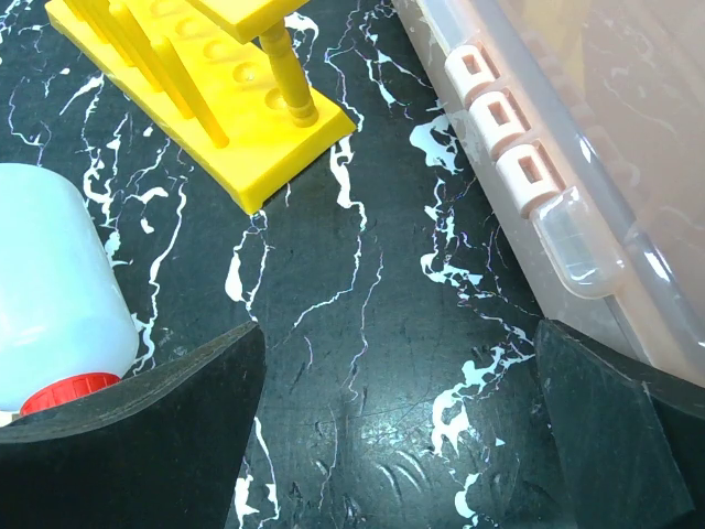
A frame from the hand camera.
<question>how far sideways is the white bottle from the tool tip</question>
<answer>Left by 13.6 cm</answer>
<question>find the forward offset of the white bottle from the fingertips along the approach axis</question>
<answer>Roughly 2.6 cm</answer>
